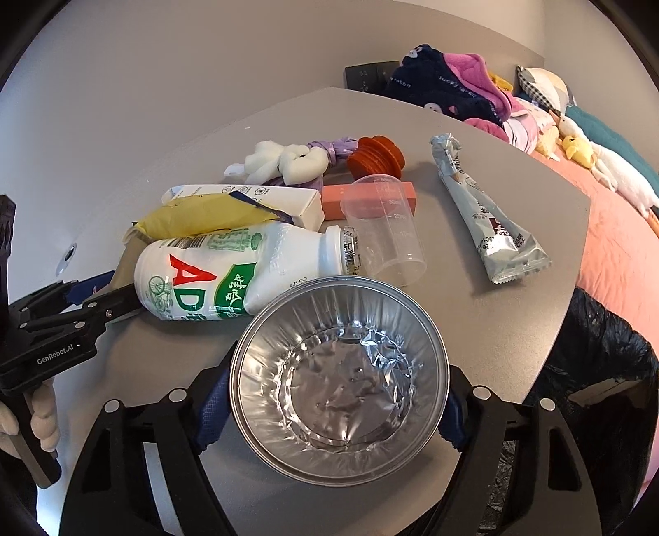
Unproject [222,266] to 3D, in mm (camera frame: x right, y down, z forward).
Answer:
(-59, -7, 130)

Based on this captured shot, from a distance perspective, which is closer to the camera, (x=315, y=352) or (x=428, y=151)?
(x=315, y=352)

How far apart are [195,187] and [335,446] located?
0.709ft

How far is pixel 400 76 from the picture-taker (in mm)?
397

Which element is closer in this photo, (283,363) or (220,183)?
(283,363)

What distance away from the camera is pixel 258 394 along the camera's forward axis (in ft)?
0.309

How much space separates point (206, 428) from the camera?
0.220 ft

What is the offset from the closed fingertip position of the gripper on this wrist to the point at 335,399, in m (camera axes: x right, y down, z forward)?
(0.001, 0.015, -0.030)

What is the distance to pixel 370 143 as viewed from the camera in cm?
16.7

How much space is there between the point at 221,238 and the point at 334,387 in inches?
4.08

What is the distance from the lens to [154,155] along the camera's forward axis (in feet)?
0.971

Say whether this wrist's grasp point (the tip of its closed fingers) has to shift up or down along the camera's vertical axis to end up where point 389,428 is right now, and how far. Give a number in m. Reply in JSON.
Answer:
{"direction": "down", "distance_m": 0.022}

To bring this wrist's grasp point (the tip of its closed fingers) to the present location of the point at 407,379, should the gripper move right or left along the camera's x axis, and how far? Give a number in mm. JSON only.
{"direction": "right", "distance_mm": 30}

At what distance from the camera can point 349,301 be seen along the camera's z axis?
0.109m

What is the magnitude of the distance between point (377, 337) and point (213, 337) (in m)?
0.100

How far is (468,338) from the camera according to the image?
12.2 centimetres

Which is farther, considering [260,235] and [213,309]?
[260,235]

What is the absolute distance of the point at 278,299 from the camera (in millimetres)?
107

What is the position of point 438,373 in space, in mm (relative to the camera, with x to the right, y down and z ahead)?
(39, 34, 82)

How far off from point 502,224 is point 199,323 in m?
0.213

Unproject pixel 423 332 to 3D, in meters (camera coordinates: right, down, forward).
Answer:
(0.036, 0.021, 0.091)

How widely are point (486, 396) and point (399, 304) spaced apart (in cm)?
5.0

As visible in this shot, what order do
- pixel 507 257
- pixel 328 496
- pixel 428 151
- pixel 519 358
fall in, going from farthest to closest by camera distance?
pixel 428 151
pixel 507 257
pixel 519 358
pixel 328 496

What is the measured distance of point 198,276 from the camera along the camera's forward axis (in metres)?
0.125

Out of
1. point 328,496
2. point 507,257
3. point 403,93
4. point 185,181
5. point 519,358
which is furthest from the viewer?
point 403,93

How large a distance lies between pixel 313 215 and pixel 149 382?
15.9cm

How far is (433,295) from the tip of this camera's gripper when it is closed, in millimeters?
65
